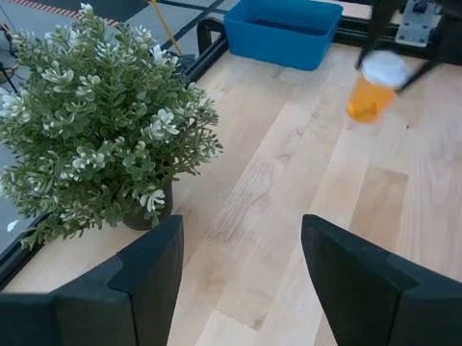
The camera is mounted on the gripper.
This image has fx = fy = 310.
- Tapping the white cap located at column 383, row 66 on its right edge sends it which way, toward the centre or away from the centre of the image?
- Toward the centre
- In the camera image, the plant located at column 103, row 126 is present on which side of the white cap located at column 383, row 66: left or right?
- Left
- To slip past the plant located at column 103, row 126 without contact, should the gripper travel along the left or right part of the frame?
- Right
